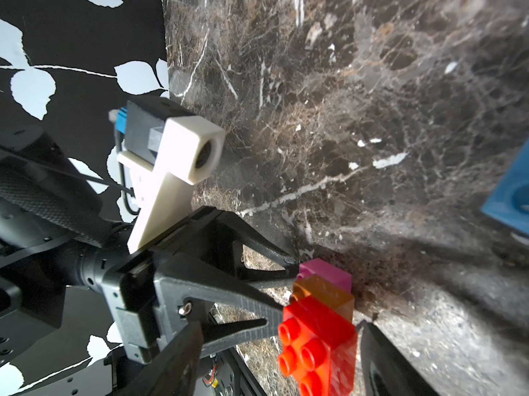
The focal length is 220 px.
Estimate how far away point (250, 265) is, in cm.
26.6
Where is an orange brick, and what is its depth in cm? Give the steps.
Pixel: (313, 285)
Edge pixels: (293, 285), (354, 304)
Size in the image = √((354 − 293)² + (304 − 285)²) = 64 px
Real size ≈ 3.4 cm
Distance from the camera = focal length × real size / size in the image = 220 × 3.4 / 64 = 11.7 cm
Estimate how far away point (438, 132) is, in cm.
10.2
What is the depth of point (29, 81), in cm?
44.5
